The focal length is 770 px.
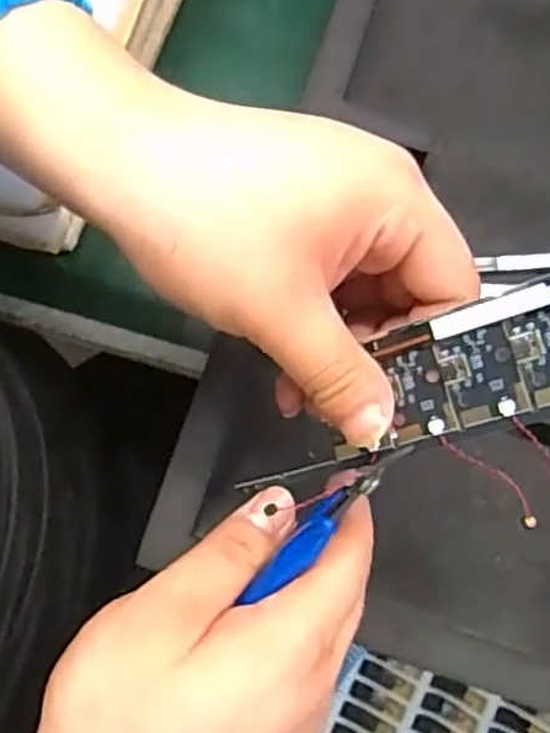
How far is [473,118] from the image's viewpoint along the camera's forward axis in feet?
1.354

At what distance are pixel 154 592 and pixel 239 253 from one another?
0.111 metres

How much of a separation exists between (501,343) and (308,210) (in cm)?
7.0

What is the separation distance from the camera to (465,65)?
42.0 cm

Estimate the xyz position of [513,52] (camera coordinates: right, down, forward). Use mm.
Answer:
(129, -172, 426)

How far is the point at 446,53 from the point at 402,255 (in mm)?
239

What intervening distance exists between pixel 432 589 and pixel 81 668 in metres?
0.192

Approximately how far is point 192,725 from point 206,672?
0.050ft

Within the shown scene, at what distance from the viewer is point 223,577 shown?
25.3cm

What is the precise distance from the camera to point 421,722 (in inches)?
35.12

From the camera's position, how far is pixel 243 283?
0.744 ft

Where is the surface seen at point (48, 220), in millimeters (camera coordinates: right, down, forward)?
(-103, -66, 344)

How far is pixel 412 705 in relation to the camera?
2.947ft

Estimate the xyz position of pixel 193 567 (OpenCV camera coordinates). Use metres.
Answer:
(-0.027, 0.066, 0.253)

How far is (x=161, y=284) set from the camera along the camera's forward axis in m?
0.233

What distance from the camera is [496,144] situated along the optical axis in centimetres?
41.0

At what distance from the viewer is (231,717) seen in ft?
0.761
